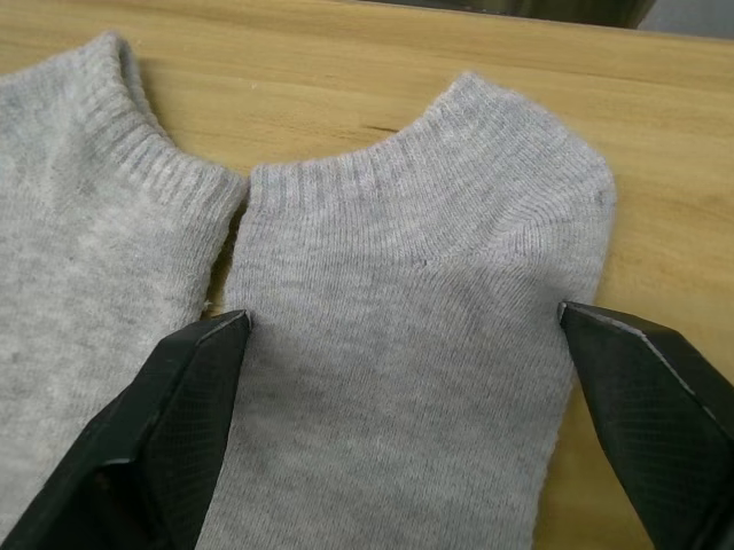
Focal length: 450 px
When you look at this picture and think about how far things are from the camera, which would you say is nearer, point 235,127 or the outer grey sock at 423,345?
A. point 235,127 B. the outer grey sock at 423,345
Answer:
B. the outer grey sock at 423,345
